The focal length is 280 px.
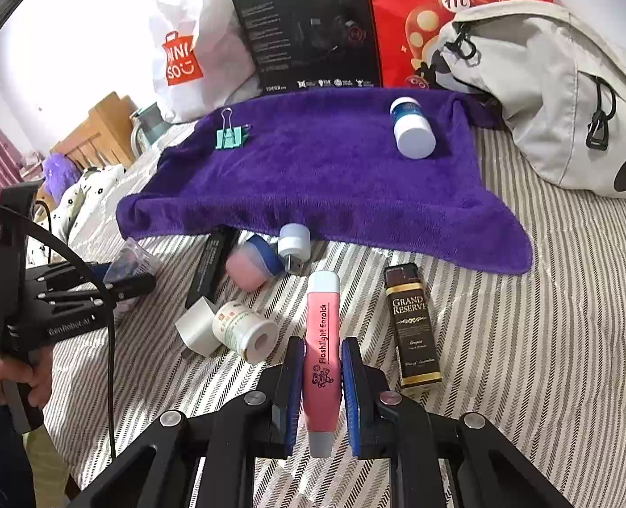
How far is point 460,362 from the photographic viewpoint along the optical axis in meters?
0.13

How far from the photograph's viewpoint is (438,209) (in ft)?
0.49

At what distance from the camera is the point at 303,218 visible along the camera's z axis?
7.60 inches

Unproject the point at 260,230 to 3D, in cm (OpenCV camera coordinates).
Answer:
(-4.2, -1.9, 21.8)

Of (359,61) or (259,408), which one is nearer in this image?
(259,408)

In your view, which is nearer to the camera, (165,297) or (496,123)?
(165,297)

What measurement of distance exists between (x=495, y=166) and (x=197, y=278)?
291mm

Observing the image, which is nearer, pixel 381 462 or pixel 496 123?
pixel 381 462

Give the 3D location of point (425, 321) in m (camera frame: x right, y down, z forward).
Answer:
(0.063, 0.038, 0.142)

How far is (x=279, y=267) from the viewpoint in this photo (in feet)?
0.62

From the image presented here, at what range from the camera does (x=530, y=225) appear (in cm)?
17.1

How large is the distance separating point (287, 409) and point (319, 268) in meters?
0.13

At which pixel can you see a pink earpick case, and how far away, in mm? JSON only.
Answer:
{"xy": [323, 355], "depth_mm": 108}

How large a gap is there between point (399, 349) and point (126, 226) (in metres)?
0.30

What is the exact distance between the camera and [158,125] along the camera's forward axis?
20.46 inches

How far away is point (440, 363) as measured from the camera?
0.14m

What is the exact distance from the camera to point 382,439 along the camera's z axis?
0.06 meters

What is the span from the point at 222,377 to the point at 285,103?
328 millimetres

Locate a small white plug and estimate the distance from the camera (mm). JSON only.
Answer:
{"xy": [292, 246], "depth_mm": 184}

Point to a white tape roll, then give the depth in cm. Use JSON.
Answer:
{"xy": [245, 328], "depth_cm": 14.6}
